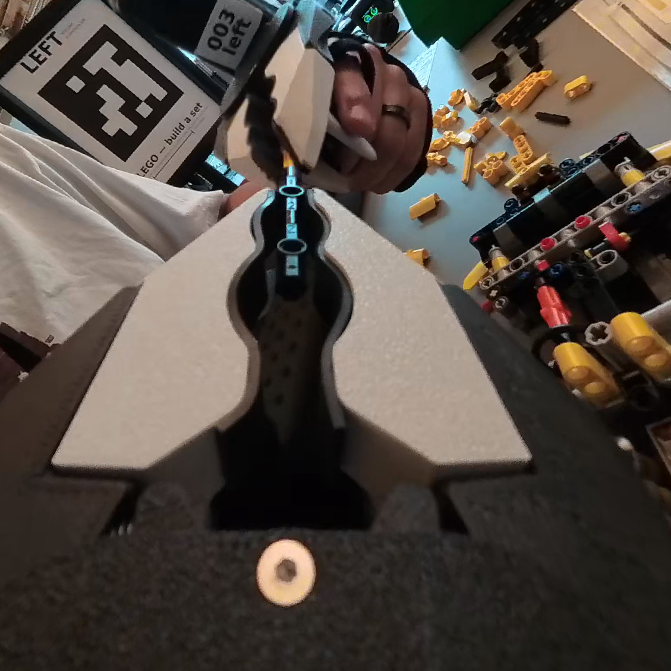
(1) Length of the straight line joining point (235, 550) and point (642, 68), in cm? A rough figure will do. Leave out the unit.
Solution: 33
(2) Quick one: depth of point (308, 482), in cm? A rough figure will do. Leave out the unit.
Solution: 29
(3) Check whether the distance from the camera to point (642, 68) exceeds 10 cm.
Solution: yep
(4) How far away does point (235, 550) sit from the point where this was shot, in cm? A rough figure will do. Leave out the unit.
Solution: 6
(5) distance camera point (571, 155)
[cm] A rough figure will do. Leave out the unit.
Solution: 27
